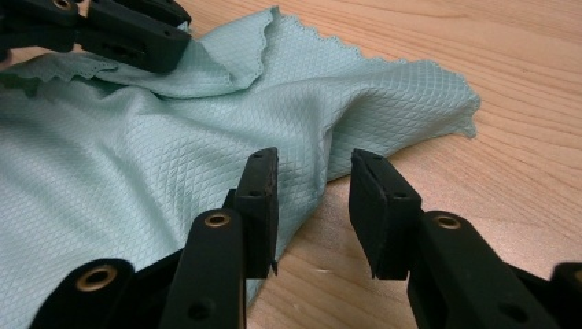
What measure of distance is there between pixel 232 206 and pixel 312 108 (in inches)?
1.71

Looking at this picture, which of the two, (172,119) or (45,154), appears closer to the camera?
(172,119)

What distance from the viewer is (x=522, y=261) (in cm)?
10.4

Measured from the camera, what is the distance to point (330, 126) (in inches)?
3.69

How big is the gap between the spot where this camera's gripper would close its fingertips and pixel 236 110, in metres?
0.048

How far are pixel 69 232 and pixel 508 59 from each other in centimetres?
21.6

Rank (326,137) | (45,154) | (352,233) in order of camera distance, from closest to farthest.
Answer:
(326,137) < (352,233) < (45,154)

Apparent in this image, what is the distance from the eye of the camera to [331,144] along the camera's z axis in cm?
10.5

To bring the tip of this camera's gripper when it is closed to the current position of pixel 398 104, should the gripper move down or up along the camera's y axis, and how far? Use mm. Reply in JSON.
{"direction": "up", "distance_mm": 25}

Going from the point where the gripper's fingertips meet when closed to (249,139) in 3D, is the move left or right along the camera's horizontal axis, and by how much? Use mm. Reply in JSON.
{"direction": "left", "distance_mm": 25}

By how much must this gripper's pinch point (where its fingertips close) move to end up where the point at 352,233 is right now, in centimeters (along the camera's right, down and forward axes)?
(1.5, 2.0, 0.2)

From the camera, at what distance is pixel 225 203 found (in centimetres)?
7.9

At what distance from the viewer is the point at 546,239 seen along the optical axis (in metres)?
0.106

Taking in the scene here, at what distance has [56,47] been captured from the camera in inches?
4.51

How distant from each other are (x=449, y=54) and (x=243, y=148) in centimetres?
11.6

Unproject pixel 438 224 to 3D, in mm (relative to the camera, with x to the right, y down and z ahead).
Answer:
(33, 13, 66)

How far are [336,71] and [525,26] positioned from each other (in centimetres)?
9.9

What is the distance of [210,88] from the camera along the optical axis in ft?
0.448

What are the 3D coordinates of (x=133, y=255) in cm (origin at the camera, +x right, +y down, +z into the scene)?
(-5.4, 3.1, 10.2)

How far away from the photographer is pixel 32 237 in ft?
0.421

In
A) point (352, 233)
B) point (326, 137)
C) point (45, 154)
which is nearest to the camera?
point (326, 137)

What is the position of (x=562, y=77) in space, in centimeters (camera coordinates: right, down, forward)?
(12.4, -4.0, 13.5)

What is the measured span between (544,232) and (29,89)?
0.247 meters

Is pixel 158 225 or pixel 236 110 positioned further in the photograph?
pixel 236 110

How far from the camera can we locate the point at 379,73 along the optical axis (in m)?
0.104

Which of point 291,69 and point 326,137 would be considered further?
point 291,69

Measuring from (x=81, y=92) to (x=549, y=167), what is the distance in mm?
214
